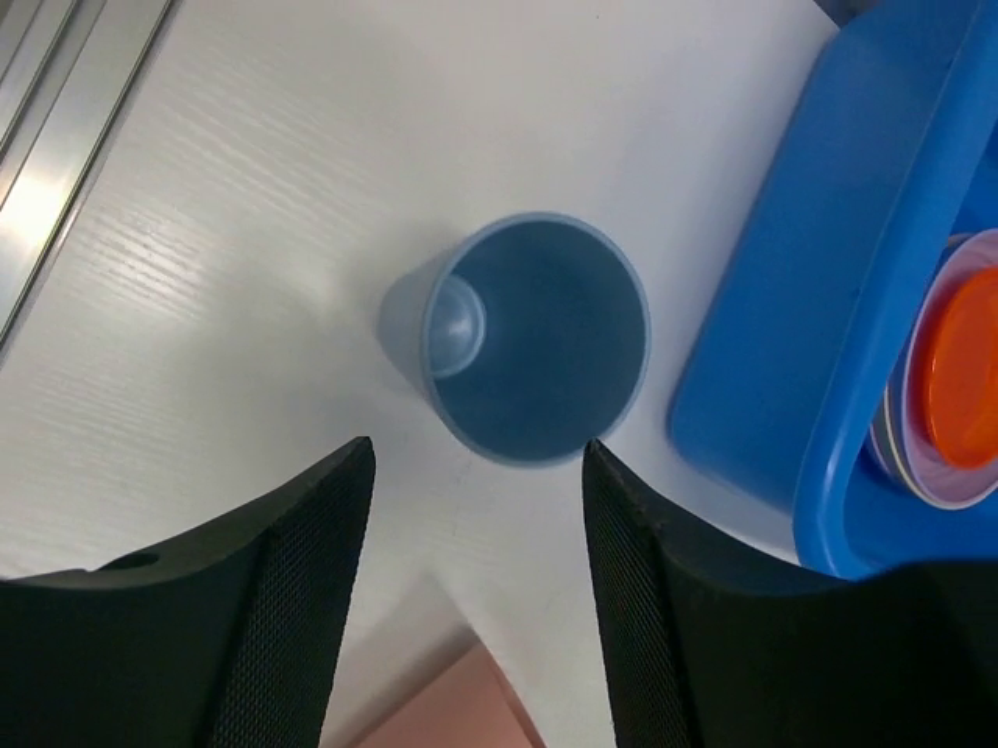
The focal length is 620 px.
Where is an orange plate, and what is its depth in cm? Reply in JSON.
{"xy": [961, 354], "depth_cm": 44.1}
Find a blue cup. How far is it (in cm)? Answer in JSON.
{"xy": [521, 334], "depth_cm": 29.7}
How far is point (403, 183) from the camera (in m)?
0.30
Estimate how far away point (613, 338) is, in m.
0.23
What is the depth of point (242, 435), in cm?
29.0
